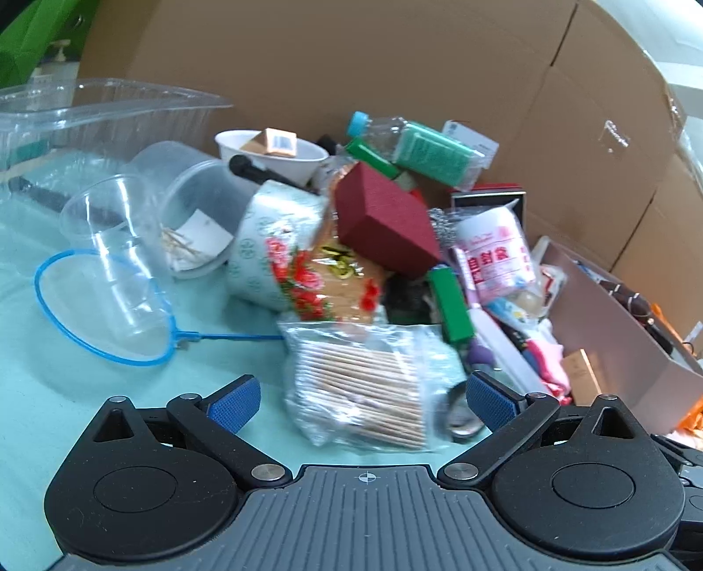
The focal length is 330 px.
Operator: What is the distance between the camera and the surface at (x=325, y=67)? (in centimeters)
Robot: 32.4 centimetres
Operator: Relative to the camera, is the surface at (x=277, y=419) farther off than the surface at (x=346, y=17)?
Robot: no
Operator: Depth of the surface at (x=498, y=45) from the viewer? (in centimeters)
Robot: 30.2 centimetres
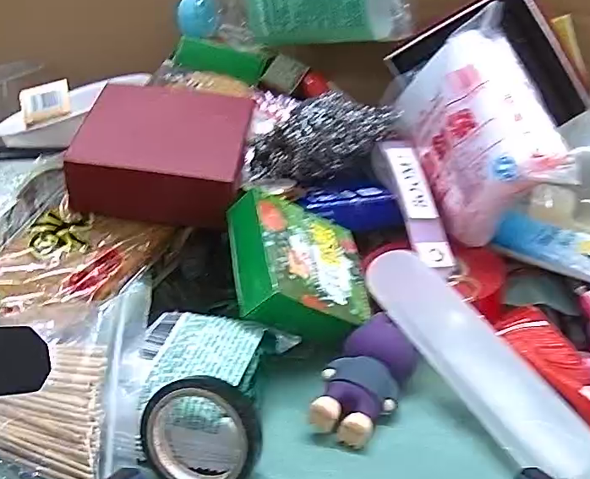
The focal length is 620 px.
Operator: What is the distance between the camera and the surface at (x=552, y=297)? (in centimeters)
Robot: 30.9 centimetres
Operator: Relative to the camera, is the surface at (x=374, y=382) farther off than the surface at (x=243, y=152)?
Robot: no
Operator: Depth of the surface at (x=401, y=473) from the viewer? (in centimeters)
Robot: 20.9 centimetres
